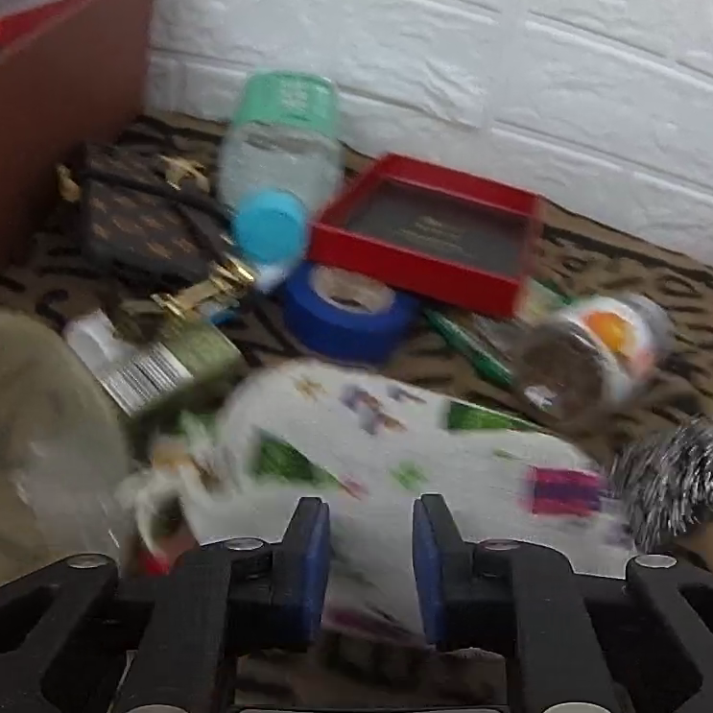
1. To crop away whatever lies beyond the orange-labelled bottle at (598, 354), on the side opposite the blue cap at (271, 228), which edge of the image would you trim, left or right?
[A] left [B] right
B
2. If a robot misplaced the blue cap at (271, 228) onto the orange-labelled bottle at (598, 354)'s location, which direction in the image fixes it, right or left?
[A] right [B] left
B
